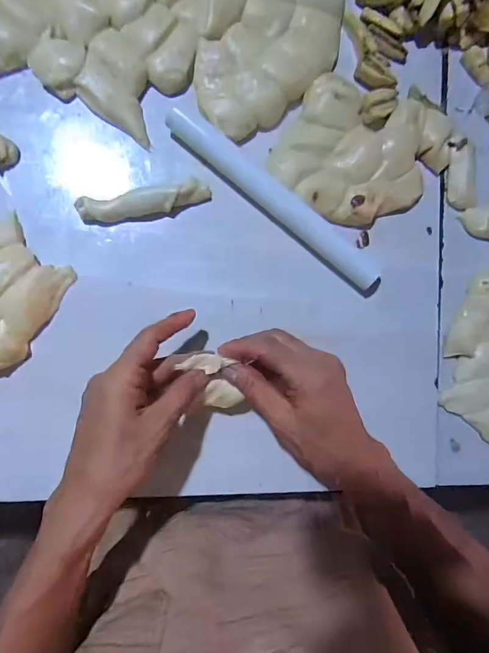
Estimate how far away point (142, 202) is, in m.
0.33
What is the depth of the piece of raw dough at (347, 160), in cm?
36.4
